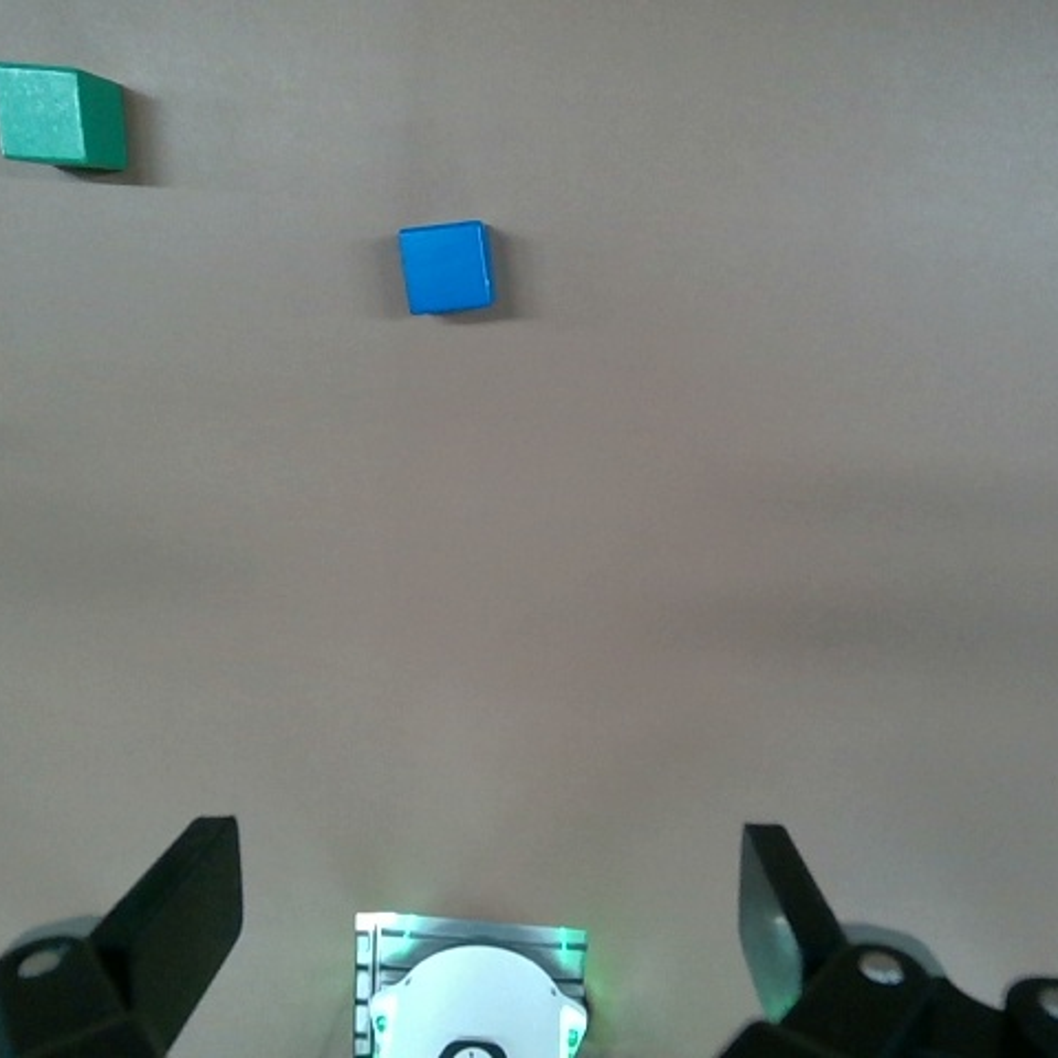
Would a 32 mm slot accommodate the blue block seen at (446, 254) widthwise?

No.

